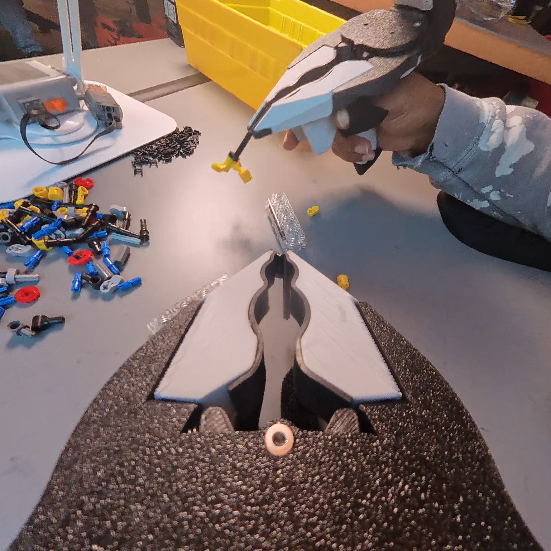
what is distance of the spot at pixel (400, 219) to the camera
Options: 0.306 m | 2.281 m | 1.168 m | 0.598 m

0.306 m

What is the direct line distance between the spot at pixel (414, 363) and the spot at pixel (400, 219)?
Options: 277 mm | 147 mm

277 mm

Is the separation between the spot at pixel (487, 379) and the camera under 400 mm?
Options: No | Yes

Yes

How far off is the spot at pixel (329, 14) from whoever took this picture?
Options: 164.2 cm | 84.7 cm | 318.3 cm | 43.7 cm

43.7 cm

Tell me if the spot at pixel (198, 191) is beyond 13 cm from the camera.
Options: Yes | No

Yes

